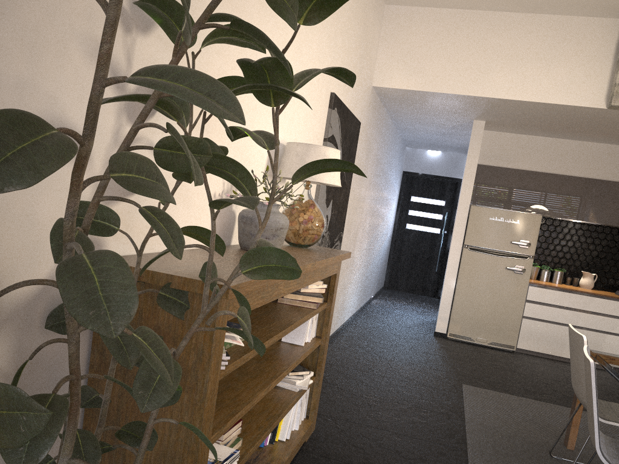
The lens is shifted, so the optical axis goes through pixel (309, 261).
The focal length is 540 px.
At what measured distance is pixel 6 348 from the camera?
4.47ft

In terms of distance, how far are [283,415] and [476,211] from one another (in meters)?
4.61

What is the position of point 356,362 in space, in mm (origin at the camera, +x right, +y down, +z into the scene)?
(446, 966, 5097)

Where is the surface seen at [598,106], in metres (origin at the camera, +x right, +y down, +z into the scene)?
(2.73, -1.47, 5.06)

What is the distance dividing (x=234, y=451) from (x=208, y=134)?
127 centimetres

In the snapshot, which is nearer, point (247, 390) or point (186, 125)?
point (186, 125)

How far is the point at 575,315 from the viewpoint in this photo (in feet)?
21.0

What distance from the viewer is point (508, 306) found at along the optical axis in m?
6.50

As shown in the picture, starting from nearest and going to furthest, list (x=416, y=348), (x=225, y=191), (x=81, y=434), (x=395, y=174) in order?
1. (x=81, y=434)
2. (x=225, y=191)
3. (x=416, y=348)
4. (x=395, y=174)

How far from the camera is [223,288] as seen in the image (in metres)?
1.32

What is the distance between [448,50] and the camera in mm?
5370

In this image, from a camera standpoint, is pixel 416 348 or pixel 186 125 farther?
pixel 416 348

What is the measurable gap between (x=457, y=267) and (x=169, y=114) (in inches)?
234

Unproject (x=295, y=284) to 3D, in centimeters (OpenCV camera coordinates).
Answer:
(-6, 10, 236)

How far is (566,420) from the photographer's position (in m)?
4.36

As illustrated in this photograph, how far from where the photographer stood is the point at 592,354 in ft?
11.9

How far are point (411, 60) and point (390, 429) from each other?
3.72 meters

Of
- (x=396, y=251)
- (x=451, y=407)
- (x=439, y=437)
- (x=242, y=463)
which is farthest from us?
(x=396, y=251)

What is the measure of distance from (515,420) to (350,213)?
258 cm

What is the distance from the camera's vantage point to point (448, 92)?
540cm

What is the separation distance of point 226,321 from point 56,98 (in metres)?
0.77

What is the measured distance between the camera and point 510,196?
674cm
